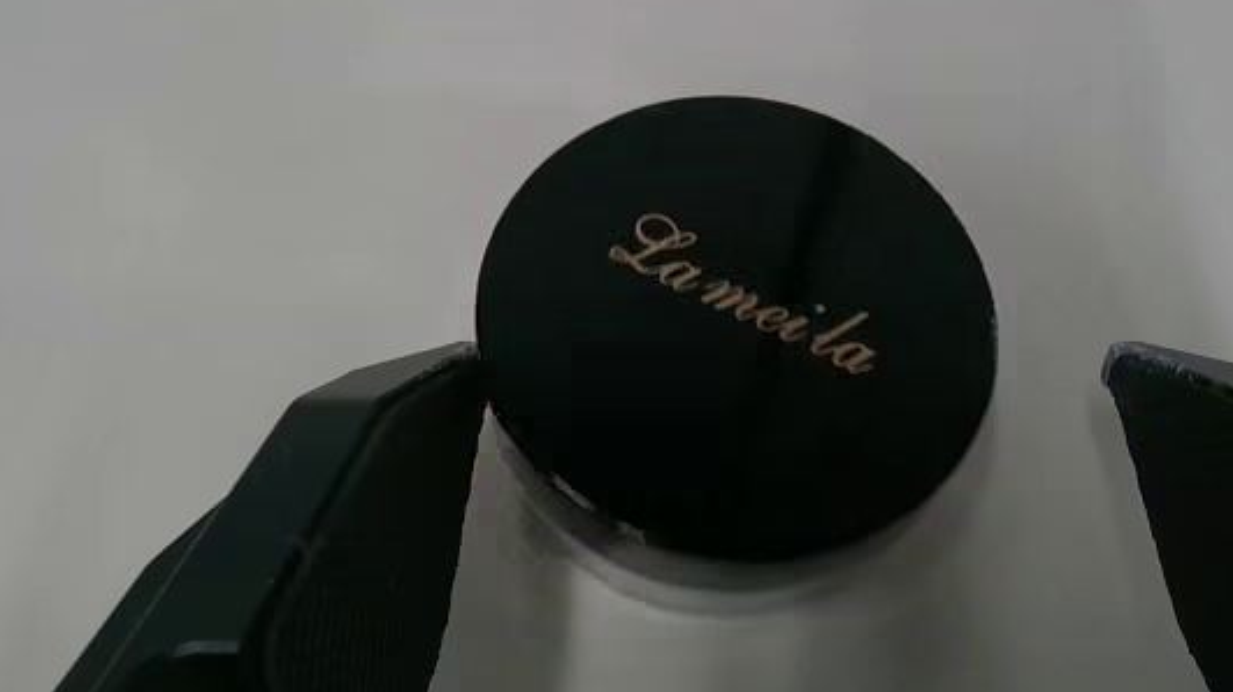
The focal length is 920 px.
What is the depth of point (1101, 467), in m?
0.111
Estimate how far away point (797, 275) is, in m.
0.093
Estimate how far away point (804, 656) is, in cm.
10.5
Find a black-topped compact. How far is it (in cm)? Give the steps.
Pixel: (737, 337)
Edge pixels: (498, 417), (972, 245)
Size in the image = √((972 − 498)² + (417 − 245)²) = 504 px
Real size ≈ 5.1 cm
Depth = focal length × real size / size in the image = 920 × 5.1 / 504 = 9.3 cm
